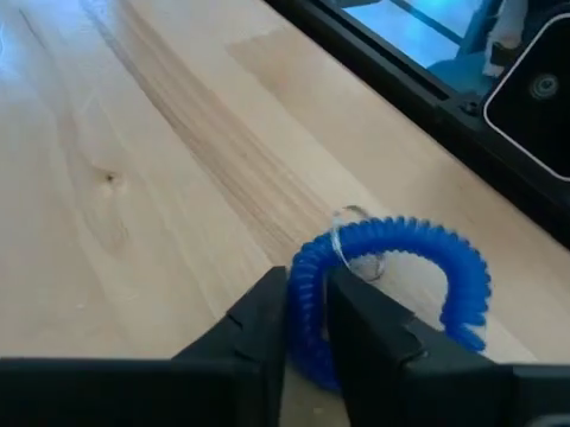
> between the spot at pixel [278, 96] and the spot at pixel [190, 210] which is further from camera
The spot at pixel [278, 96]
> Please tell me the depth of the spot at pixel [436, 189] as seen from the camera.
Around 145 mm
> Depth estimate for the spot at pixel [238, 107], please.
Around 158 mm
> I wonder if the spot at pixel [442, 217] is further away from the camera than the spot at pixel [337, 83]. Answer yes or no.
No
